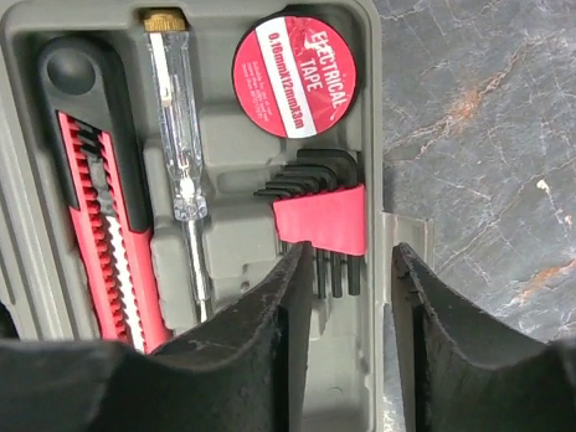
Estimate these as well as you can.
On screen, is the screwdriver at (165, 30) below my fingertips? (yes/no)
No.
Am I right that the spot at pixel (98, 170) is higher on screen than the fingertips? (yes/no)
Yes.
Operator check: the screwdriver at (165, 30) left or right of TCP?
left
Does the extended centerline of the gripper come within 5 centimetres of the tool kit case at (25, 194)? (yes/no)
No.
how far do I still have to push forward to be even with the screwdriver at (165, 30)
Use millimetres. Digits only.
61
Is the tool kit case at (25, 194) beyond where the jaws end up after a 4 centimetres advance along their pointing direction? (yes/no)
No.
